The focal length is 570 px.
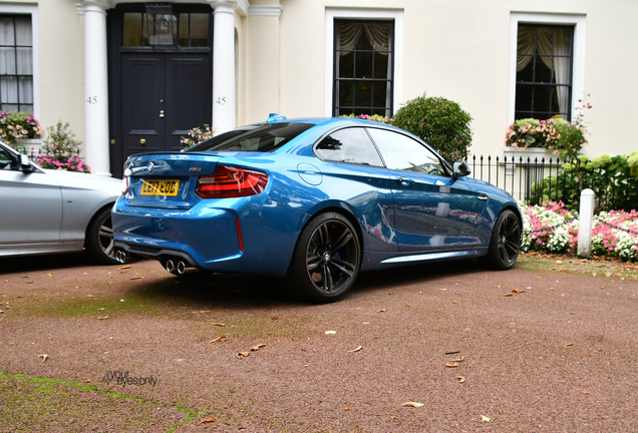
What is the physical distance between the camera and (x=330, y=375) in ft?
9.62

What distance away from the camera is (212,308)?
14.2 feet

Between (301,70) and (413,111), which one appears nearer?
(413,111)

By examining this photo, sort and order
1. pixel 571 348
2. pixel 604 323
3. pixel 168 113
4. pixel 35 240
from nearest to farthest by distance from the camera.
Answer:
pixel 571 348, pixel 604 323, pixel 35 240, pixel 168 113

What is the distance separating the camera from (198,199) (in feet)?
13.5

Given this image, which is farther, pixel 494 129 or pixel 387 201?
pixel 494 129

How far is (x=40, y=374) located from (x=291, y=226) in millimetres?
1915

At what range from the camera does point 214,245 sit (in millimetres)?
4004

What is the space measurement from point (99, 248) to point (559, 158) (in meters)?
9.20

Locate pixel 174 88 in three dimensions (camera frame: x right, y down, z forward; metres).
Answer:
(-2.86, -2.52, 11.30)

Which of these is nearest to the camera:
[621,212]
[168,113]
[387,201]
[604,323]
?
[604,323]

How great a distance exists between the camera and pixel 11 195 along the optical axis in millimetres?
5707

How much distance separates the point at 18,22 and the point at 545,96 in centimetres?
1158

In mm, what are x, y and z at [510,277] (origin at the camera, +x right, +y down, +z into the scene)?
(2049, 651, 6145)

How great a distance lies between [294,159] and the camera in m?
4.40

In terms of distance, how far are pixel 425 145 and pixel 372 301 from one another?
1.95 meters

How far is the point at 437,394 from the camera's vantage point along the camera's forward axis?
2730mm

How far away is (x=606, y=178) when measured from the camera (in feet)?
33.6

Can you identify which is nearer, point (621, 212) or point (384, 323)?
point (384, 323)

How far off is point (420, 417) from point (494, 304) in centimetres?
246

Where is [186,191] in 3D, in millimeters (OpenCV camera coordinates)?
(-967, -179, 4168)

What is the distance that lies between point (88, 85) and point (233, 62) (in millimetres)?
2684

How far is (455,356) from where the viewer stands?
130 inches
